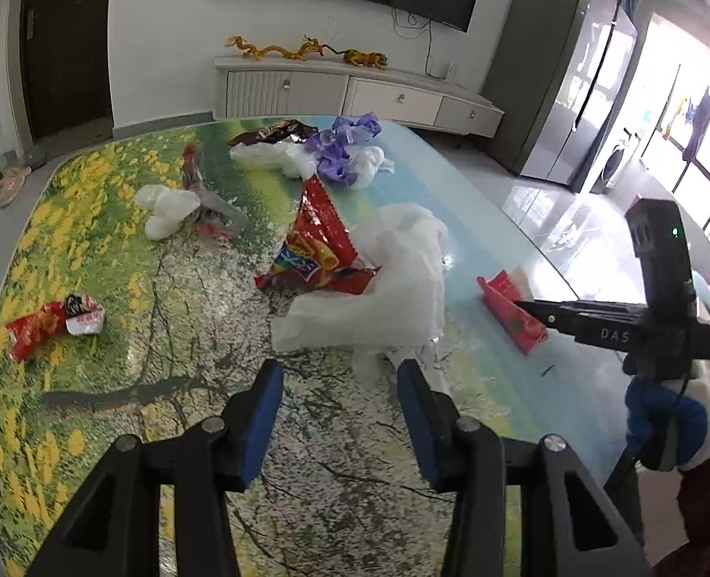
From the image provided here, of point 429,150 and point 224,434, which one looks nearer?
point 224,434

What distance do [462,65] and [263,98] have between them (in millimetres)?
1447

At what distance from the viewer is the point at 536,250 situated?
33.0 cm

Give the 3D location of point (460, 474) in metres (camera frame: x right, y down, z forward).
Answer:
(0.027, 0.047, 0.064)

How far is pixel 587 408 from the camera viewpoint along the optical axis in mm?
196

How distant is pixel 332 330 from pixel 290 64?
1421mm

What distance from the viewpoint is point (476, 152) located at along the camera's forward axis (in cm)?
196.4

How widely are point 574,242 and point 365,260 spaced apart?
73.37 inches

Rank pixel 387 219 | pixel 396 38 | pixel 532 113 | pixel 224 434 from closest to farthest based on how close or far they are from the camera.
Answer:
pixel 224 434 → pixel 387 219 → pixel 396 38 → pixel 532 113

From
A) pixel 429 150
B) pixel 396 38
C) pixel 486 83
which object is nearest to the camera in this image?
pixel 429 150

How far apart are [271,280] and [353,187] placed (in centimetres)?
16.1

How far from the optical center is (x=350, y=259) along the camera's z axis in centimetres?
16.9

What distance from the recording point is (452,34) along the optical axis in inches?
55.55

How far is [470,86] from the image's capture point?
1.799 metres

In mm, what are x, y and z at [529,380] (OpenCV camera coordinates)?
(139, 72, 206)

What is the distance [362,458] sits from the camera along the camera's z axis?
5.88 inches

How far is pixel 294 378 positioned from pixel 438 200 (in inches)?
10.57

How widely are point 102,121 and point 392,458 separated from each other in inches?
97.21

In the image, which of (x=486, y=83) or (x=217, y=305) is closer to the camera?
(x=217, y=305)

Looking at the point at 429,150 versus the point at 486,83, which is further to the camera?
the point at 486,83

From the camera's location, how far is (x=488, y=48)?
1556 mm

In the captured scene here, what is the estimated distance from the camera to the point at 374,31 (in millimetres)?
1283

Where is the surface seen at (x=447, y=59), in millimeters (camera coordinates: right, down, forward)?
(646, -1536, 1565)
